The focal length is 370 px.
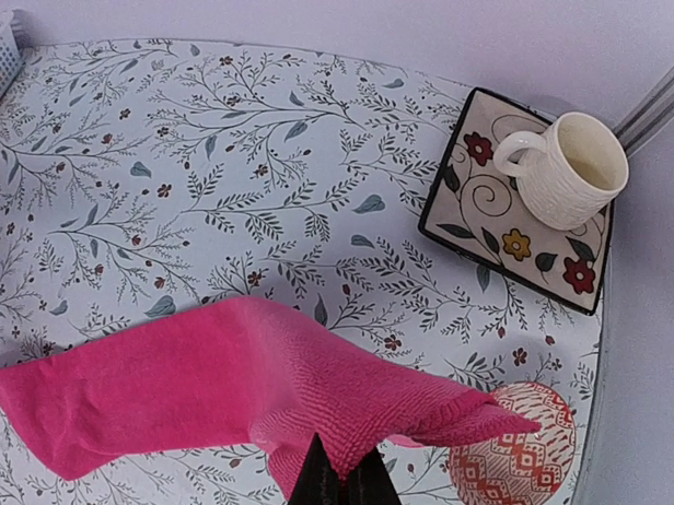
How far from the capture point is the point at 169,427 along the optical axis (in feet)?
0.93

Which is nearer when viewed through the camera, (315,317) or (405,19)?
(315,317)

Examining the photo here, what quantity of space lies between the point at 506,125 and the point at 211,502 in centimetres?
49.9

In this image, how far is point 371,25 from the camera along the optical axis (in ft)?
1.22

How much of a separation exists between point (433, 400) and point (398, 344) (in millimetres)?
239

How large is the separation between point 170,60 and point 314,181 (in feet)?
0.93

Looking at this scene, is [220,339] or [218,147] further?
[218,147]

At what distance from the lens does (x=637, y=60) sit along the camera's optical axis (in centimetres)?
28.0

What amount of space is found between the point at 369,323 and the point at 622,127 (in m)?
0.41

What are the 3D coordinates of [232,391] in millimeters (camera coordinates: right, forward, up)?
(-90, 296, -119)

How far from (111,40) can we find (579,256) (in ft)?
2.31

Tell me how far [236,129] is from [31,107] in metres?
0.37

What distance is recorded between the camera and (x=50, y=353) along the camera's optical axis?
0.31 metres

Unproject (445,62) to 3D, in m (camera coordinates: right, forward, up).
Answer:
(0.130, 0.395, 0.228)

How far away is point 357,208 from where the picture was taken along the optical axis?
14.24 inches

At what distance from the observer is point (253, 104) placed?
0.40m

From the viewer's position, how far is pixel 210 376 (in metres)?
0.30

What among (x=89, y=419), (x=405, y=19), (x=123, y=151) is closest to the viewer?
(x=89, y=419)

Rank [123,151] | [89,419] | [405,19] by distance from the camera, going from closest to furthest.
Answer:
1. [89,419]
2. [405,19]
3. [123,151]

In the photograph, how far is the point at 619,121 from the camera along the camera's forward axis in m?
0.37

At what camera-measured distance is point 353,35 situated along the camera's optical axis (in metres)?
0.39

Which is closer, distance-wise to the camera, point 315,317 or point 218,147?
point 315,317

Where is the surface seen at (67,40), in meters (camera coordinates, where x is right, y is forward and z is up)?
(-0.457, 0.446, 0.359)
